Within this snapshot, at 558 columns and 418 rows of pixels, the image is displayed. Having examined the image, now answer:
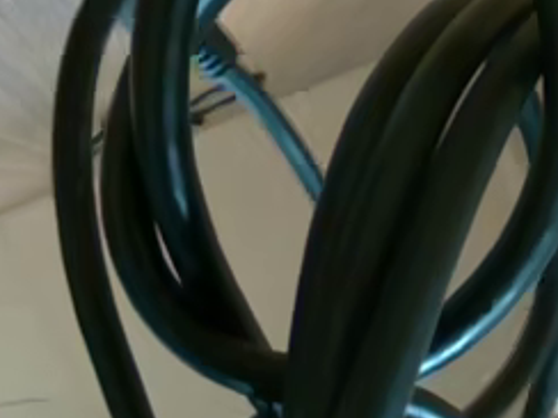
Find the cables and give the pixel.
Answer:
(355, 284)

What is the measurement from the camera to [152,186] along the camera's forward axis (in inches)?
3.69

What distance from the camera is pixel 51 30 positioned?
0.335 meters

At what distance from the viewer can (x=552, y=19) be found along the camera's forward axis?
8.8cm

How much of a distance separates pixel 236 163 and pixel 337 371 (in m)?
0.889

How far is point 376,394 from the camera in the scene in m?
0.074

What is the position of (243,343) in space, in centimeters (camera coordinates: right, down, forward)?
(-0.5, 1.8, 9.8)

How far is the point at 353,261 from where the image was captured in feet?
0.255

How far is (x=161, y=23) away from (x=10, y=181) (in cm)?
66.8

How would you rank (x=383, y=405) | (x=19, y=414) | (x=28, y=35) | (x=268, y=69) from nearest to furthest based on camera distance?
1. (x=383, y=405)
2. (x=28, y=35)
3. (x=268, y=69)
4. (x=19, y=414)

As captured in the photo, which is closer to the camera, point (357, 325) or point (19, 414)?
point (357, 325)

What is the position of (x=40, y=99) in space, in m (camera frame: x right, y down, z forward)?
(-0.139, -0.063, 0.447)

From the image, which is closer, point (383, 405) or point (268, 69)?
point (383, 405)

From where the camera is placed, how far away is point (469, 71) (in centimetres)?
8.7

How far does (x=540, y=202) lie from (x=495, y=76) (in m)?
0.017

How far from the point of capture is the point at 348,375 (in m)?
0.075

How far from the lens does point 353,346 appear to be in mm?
76

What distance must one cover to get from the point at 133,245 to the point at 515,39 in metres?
0.053
